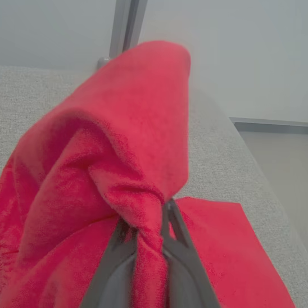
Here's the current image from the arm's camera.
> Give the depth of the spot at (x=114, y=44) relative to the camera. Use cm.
around 68.8cm
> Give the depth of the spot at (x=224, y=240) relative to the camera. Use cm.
around 24.2cm
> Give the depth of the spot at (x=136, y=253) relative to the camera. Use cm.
around 7.6cm
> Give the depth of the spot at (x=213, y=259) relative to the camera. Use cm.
around 22.2cm
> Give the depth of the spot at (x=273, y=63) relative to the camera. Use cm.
around 83.2cm
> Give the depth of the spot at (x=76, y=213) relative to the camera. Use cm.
around 9.9cm
